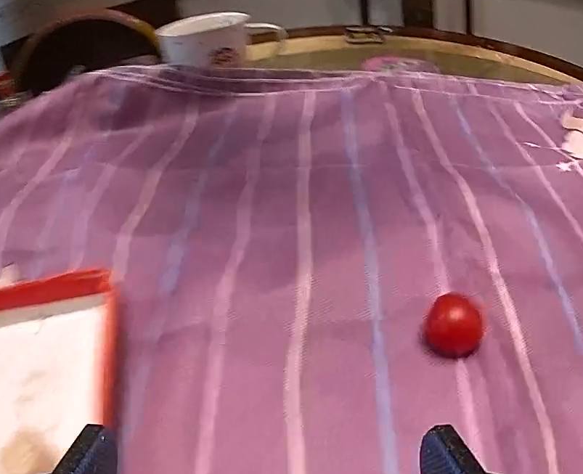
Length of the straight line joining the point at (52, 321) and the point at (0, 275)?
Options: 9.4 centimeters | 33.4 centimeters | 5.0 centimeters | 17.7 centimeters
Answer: 9.4 centimeters
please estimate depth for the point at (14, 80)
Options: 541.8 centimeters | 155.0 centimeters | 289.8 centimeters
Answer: 155.0 centimeters
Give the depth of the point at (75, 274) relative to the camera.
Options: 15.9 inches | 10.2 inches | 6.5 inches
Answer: 10.2 inches
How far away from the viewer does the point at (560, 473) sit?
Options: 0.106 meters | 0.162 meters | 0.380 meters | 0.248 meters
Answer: 0.162 meters
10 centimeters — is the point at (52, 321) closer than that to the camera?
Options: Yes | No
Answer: No
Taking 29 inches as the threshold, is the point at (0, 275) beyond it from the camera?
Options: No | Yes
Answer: No
